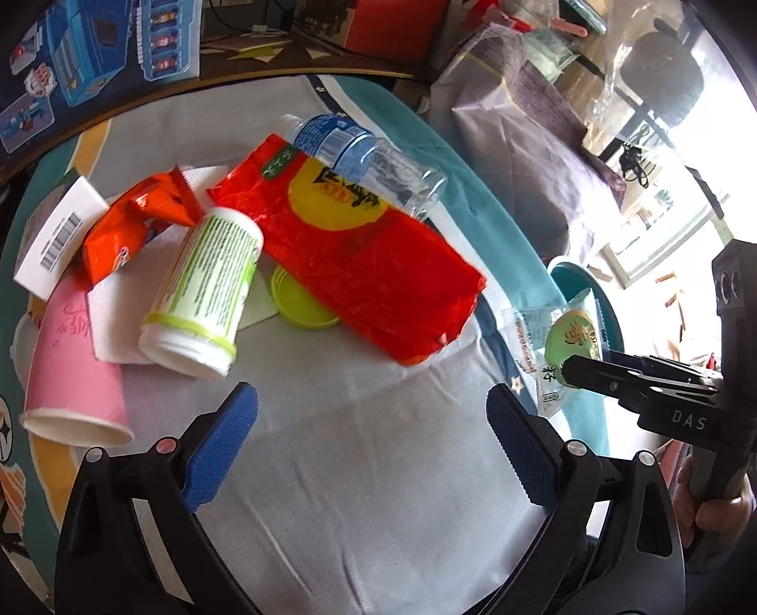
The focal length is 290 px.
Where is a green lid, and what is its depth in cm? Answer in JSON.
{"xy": [295, 304], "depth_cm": 18.0}
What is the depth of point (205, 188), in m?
0.174
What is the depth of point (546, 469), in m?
0.060
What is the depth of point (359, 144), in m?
0.188
